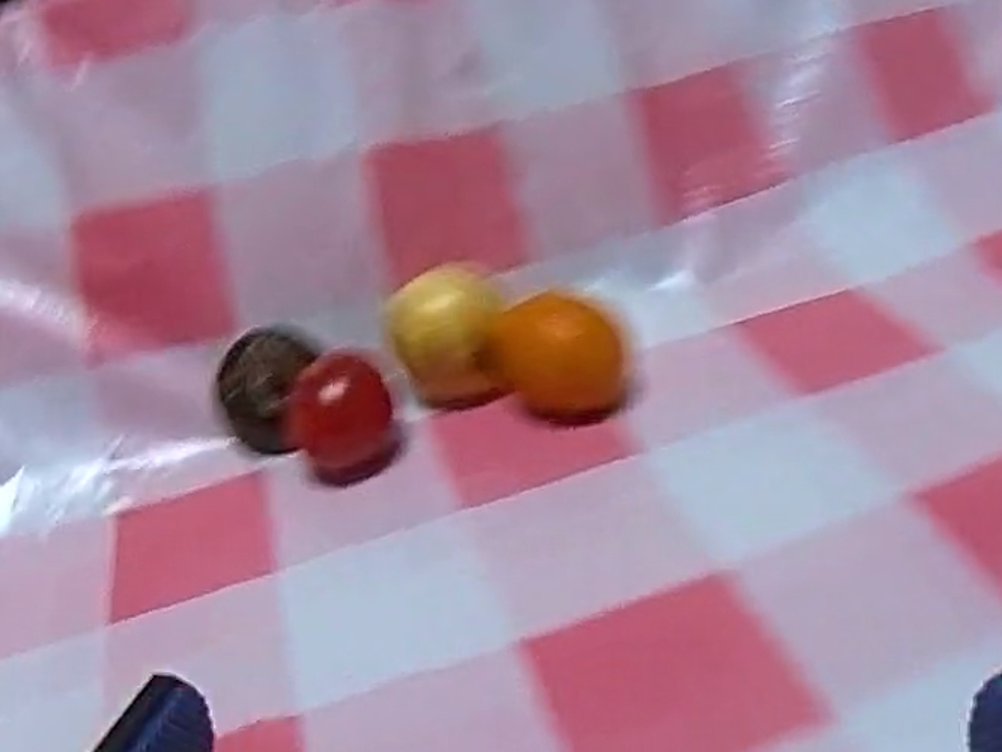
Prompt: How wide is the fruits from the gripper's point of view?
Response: 0.035 meters, roughly.

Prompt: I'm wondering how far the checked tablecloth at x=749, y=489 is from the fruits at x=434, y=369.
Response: Looks like 0.110 meters.

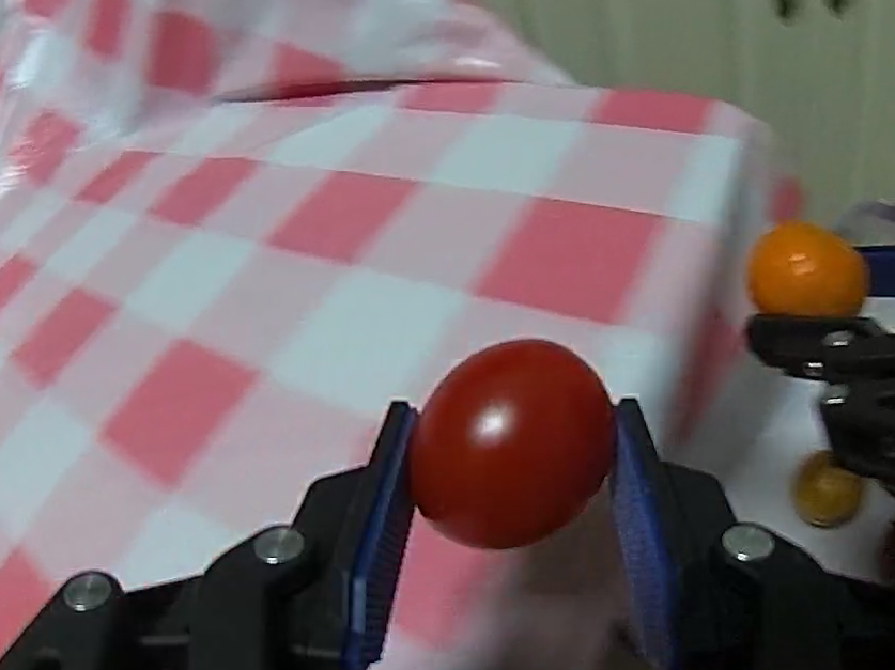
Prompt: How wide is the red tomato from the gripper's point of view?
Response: 0.041 meters, roughly.

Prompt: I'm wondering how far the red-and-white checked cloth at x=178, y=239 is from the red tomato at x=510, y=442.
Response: Looks like 0.258 meters.

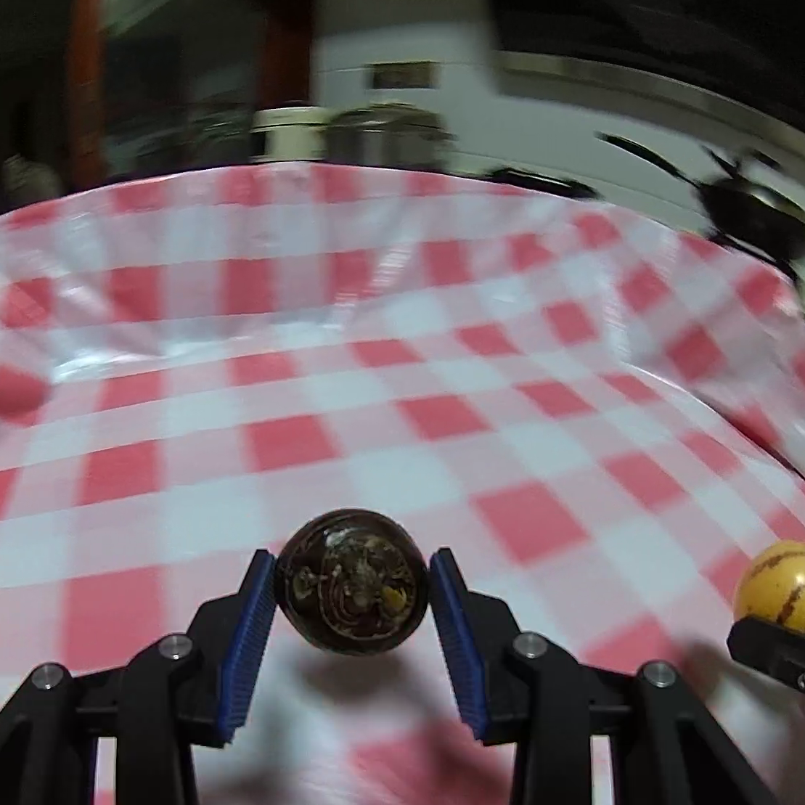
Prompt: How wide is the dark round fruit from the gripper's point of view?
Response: 0.038 meters, roughly.

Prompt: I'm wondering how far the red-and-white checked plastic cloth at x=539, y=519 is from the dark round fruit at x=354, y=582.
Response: Looks like 0.171 meters.

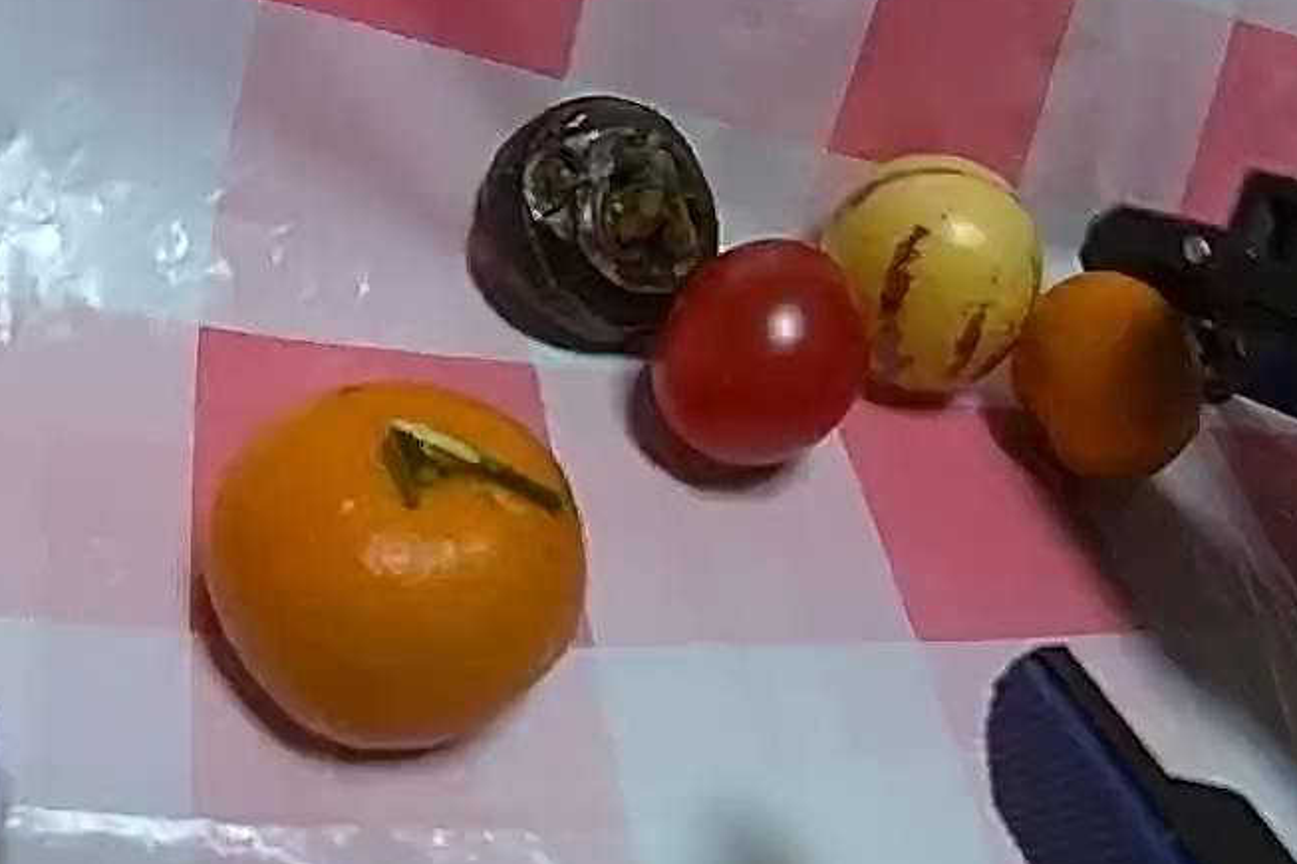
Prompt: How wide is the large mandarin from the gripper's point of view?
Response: 0.044 meters, roughly.

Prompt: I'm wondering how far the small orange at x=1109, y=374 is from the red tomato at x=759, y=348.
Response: Looks like 0.076 meters.

